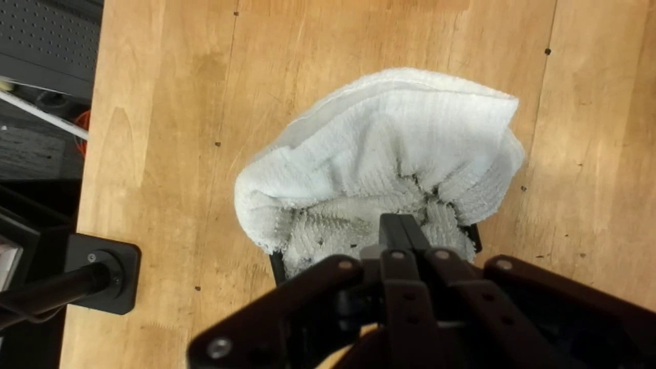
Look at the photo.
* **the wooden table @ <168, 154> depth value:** 39.8 cm
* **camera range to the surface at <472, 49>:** 35.4 cm
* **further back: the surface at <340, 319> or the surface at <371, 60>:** the surface at <371, 60>
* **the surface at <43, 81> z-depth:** 99.0 cm
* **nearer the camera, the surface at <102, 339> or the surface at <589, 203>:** the surface at <589, 203>
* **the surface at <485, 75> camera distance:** 35.3 cm
